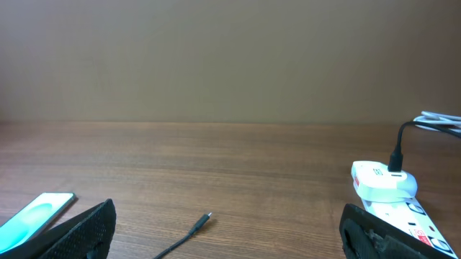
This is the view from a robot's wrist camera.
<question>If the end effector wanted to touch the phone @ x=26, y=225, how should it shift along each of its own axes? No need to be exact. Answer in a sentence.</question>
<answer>Relative to the jaws and in their own frame, the phone @ x=26, y=225 is 12 inches left, 8 inches down and 7 inches forward.</answer>
